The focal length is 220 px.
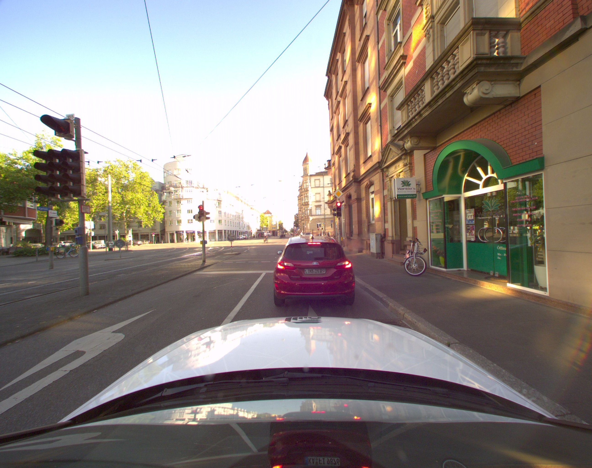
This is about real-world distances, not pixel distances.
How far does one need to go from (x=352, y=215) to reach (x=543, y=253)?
11.7 meters

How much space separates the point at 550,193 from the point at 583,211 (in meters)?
0.55

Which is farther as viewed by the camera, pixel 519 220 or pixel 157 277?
pixel 157 277

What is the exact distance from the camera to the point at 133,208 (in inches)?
2028

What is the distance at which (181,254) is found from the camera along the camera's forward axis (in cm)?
1793

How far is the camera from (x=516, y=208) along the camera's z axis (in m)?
4.49

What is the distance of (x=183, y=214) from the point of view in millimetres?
62380

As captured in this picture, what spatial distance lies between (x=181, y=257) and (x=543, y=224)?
17.3m

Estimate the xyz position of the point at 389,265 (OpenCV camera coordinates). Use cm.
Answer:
(357, 131, 882)

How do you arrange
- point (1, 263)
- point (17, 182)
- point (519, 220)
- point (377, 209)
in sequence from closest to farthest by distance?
point (519, 220)
point (377, 209)
point (1, 263)
point (17, 182)

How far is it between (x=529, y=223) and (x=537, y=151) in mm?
1417

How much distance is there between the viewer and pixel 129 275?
848 centimetres

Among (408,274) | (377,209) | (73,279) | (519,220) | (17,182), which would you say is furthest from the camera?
(17,182)

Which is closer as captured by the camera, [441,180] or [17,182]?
[441,180]

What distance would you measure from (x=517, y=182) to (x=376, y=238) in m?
6.83

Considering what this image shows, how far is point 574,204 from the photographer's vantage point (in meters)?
3.53

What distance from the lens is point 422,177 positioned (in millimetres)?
7538

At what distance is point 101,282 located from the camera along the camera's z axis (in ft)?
23.3

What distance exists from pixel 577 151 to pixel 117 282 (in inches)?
432

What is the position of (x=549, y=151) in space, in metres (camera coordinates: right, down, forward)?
(4.31, -1.38, 3.83)

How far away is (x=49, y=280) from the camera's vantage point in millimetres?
7825

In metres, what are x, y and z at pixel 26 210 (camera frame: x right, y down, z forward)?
(-30.20, -2.46, 24.43)
